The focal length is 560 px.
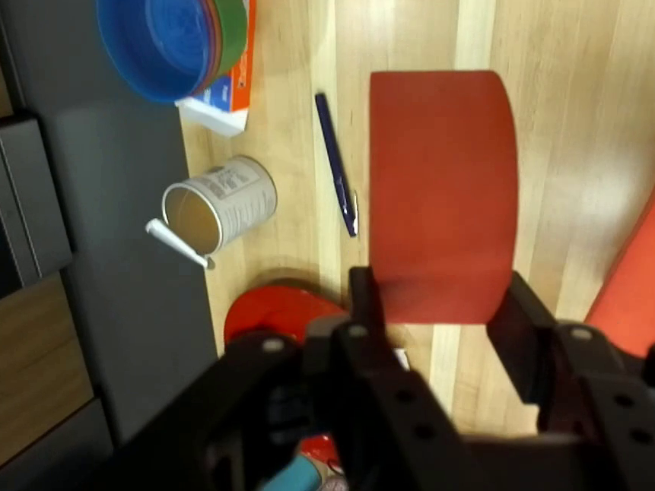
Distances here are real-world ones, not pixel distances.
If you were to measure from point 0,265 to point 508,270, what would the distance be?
2823mm

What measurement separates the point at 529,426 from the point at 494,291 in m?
0.44

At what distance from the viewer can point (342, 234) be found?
0.56 meters

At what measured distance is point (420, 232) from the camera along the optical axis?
0.15 metres

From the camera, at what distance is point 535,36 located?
381 millimetres

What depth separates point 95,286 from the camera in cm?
293.3

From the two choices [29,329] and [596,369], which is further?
[29,329]

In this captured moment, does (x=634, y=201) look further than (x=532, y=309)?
Yes

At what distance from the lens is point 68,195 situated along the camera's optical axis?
2698 millimetres

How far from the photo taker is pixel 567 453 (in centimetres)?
9.1

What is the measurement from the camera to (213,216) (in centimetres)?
53.9

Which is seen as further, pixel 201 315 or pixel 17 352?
pixel 17 352

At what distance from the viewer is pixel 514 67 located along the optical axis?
15.67 inches

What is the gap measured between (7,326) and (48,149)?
2.866 ft

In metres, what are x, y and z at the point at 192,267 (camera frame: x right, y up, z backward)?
(-0.573, -0.096, -2.389)

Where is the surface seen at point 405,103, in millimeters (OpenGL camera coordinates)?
(22, 39, -153)

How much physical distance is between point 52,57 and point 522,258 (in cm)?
238.2
